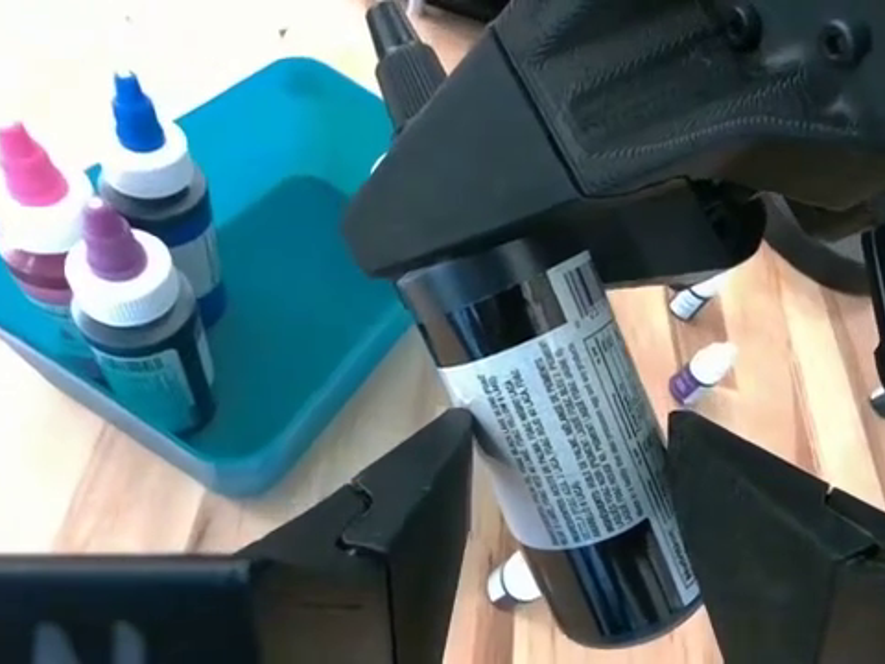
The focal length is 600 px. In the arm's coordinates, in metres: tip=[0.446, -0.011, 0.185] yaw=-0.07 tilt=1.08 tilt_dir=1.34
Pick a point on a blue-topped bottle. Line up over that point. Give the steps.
Blue-topped bottle: pixel (150, 185)
Spot straight below the gripper: (581, 441)
Error right in the picture ≈ -0.125 m
Error up in the picture ≈ 0.111 m
Picture right, in the arm's axes = (cos(yaw), sin(yaw)) = (cos(-0.07), sin(-0.07)) = (0.998, -0.070)
Picture up, in the arm's axes = (-sin(yaw), cos(yaw)) = (0.070, 0.998)
Move = error right × picture right + error up × picture up = -0.125 × (0.998, -0.070) + 0.111 × (0.070, 0.998) = (-0.117, 0.120) m
Goal = tip + move = (0.446, -0.011) + (-0.117, 0.120) = (0.329, 0.109) m
Distance to move = √((-0.117)² + 0.120²) = 0.168 m
Lined up before moving (within 0.02 m)? 0.168 ≥ 0.02, so no
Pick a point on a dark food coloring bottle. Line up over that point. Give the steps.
Dark food coloring bottle: pixel (135, 305)
Spot straight below the gripper: (581, 441)
Error right in the picture ≈ -0.111 m
Error up in the picture ≈ 0.061 m
Picture right, in the arm's axes = (cos(yaw), sin(yaw)) = (cos(-0.07), sin(-0.07)) = (0.998, -0.070)
Picture up, in the arm's axes = (-sin(yaw), cos(yaw)) = (0.070, 0.998)
Move = error right × picture right + error up × picture up = -0.111 × (0.998, -0.070) + 0.061 × (0.070, 0.998) = (-0.107, 0.069) m
Goal = tip + move = (0.446, -0.011) + (-0.107, 0.069) = (0.339, 0.058) m
Distance to move = √((-0.107)² + 0.069²) = 0.127 m
Lined up before moving (within 0.02 m)? 0.127 ≥ 0.02, so no
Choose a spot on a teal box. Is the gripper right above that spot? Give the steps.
Teal box: pixel (290, 135)
Spot straight below the gripper: (581, 441)
Error right in the picture ≈ -0.109 m
Error up in the picture ≈ 0.229 m
Picture right, in the arm's axes = (cos(yaw), sin(yaw)) = (cos(-0.07), sin(-0.07)) = (0.998, -0.070)
Picture up, in the arm's axes = (-sin(yaw), cos(yaw)) = (0.070, 0.998)
Move = error right × picture right + error up × picture up = -0.109 × (0.998, -0.070) + 0.229 × (0.070, 0.998) = (-0.093, 0.236) m
Goal = tip + move = (0.446, -0.011) + (-0.093, 0.236) = (0.353, 0.225) m
Distance to move = √((-0.093)² + 0.236²) = 0.254 m
Lined up (within 0.02 m)? 0.254 ≥ 0.02, so no
